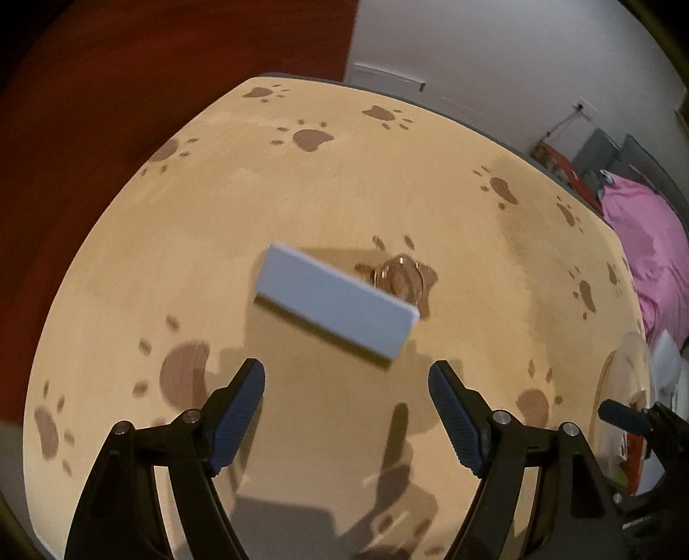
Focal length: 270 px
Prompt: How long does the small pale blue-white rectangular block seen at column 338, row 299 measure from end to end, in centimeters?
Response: 8.9 centimeters

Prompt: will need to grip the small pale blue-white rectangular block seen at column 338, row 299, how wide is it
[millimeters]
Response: 33 millimeters

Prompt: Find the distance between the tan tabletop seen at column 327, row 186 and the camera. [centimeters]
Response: 20.2 centimeters

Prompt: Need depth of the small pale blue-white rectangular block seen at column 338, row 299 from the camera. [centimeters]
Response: 14.0 centimeters

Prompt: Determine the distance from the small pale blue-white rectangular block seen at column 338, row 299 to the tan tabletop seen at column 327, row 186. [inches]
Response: 4.3 inches

